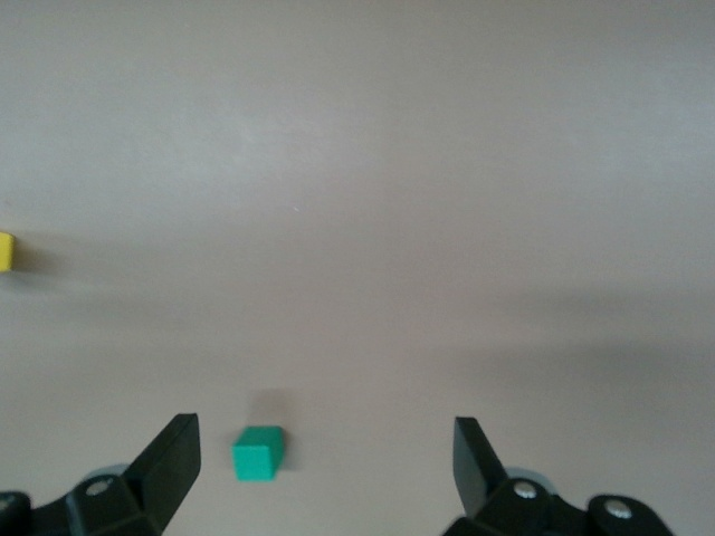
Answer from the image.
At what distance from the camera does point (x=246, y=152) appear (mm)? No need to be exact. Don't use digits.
five hundred twenty-two millimetres

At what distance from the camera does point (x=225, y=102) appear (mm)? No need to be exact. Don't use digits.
five hundred fourteen millimetres

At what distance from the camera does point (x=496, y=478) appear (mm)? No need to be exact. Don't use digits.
one hundred thirteen millimetres

